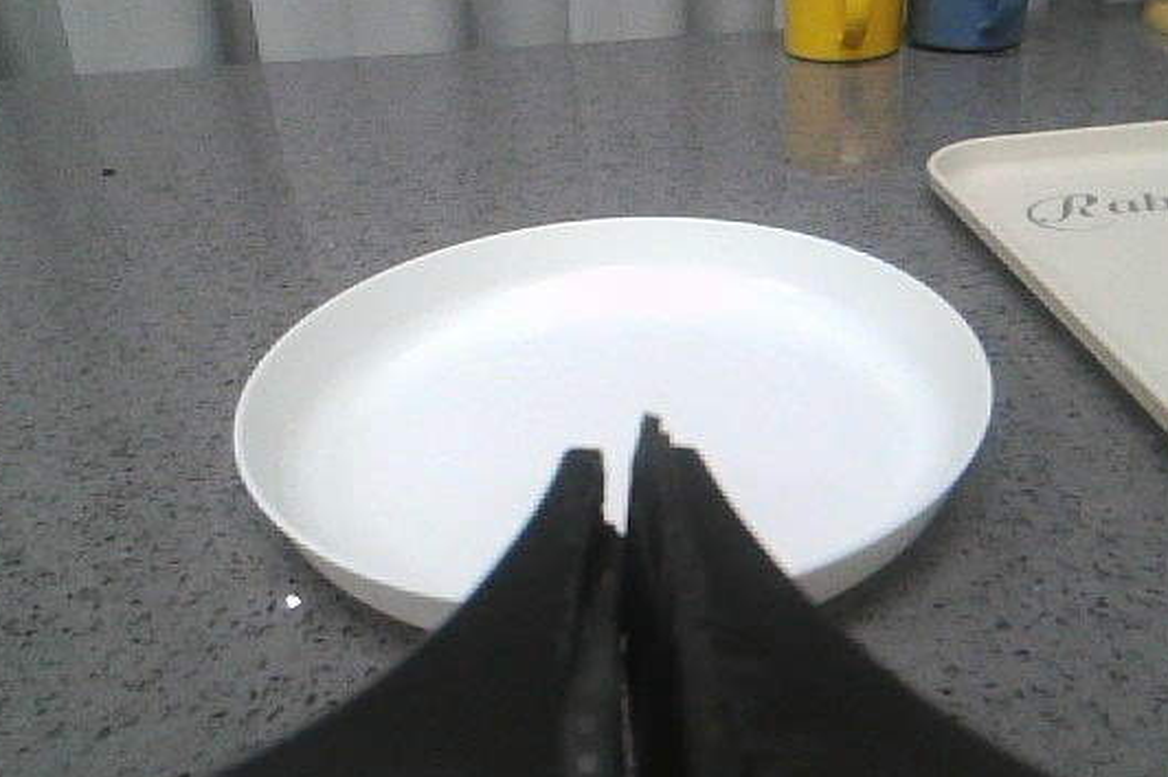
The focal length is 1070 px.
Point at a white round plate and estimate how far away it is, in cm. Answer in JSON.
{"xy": [593, 396], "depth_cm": 29.6}
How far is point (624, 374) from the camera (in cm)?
30.7
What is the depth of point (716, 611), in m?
0.082
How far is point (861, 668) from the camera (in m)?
0.075
